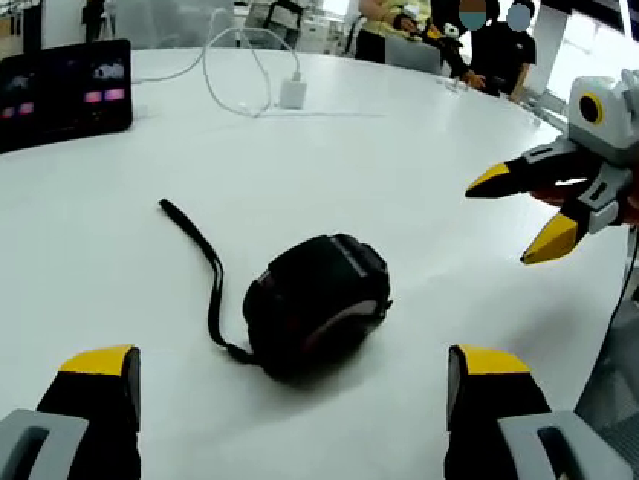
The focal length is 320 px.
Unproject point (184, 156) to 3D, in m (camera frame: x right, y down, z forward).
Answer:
(-0.167, -0.100, 0.365)

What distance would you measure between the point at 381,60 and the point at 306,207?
4.465ft

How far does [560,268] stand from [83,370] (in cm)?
49.9

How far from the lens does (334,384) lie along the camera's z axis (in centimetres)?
20.3

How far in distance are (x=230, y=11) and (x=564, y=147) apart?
1.138m

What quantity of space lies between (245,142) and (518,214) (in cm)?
43.6

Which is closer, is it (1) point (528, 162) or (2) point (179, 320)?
(2) point (179, 320)

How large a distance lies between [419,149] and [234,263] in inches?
16.67

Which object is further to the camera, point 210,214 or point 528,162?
point 210,214

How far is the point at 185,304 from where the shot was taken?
0.221 meters

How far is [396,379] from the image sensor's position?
0.699 feet

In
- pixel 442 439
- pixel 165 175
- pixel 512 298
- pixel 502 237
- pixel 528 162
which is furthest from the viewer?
pixel 502 237

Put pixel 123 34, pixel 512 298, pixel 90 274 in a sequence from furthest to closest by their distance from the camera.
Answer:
1. pixel 123 34
2. pixel 512 298
3. pixel 90 274

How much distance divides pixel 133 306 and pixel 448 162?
20.68 inches

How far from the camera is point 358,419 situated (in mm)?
186

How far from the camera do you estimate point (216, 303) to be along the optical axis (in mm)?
219

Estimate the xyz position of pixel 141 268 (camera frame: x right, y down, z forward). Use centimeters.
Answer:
(-14.3, 2.6, 23.2)

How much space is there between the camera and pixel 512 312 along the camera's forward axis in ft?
0.927

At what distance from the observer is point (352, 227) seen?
13.13 inches

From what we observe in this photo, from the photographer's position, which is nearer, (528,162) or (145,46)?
(528,162)

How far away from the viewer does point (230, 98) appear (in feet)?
1.779

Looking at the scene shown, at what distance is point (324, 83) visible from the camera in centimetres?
76.7

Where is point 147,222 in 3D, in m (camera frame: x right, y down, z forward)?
(-0.160, -0.013, 0.271)
